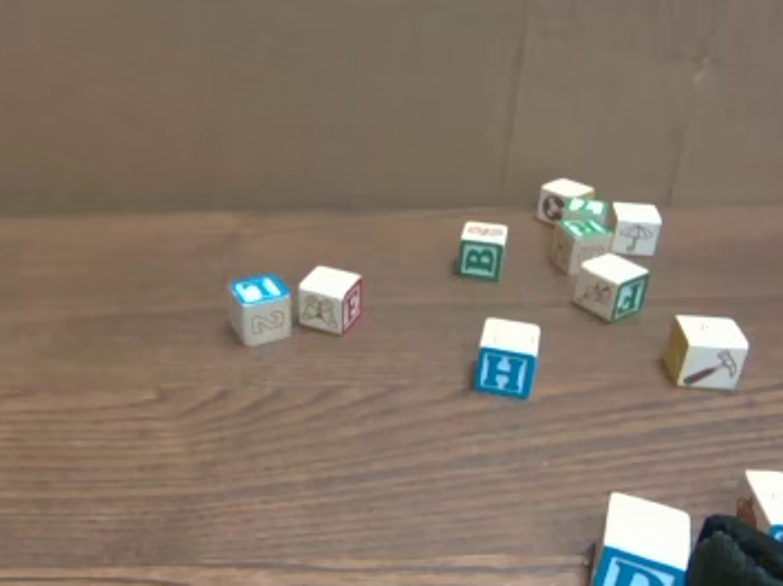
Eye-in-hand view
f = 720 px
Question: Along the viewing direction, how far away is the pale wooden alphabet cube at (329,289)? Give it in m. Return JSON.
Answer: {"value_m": 0.440}

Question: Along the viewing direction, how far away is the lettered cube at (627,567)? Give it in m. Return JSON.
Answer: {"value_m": 0.266}

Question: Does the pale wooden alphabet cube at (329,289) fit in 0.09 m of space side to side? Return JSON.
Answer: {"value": true}

